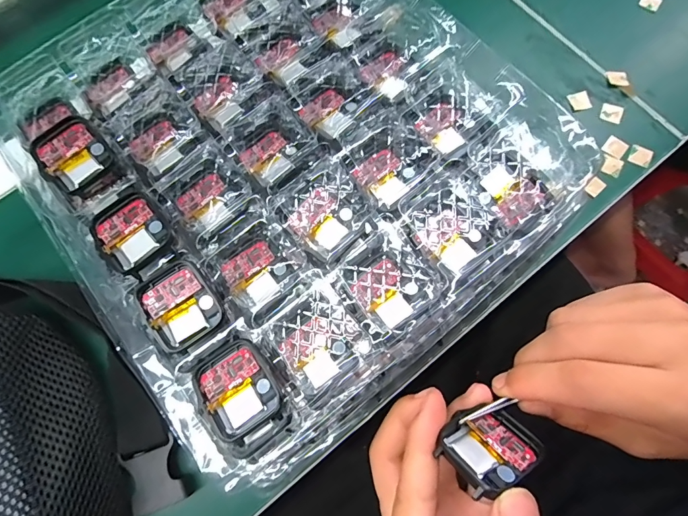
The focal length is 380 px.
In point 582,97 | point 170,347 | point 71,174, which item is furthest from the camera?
point 582,97

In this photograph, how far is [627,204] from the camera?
32.00 inches

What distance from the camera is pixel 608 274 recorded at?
932 millimetres

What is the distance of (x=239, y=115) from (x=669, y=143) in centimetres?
31.8

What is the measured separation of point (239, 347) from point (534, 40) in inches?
13.12

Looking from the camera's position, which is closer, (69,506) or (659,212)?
(69,506)

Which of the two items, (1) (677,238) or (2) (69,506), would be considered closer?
(2) (69,506)

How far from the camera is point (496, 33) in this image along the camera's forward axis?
324 millimetres

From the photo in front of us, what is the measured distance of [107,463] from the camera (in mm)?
232

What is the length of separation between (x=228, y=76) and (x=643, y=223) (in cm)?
125.0

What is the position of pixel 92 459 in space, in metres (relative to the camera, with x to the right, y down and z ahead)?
(-0.150, 0.120, 0.226)

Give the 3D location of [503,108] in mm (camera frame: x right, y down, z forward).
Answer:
(93, -88, 224)

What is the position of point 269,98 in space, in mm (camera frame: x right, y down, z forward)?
(-47, -100, 239)

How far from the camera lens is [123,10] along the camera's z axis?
0.830ft

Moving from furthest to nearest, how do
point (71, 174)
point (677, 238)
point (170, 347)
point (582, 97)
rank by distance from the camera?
point (677, 238) > point (582, 97) > point (71, 174) > point (170, 347)

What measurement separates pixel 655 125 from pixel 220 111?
1.054ft

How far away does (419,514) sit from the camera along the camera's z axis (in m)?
0.169

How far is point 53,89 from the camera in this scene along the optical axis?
0.250 meters

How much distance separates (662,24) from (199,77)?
14.96 inches

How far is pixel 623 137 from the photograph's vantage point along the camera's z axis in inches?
11.53

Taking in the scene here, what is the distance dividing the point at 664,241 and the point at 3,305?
138.2 centimetres

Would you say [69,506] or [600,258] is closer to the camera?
[69,506]

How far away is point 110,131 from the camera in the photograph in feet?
0.798
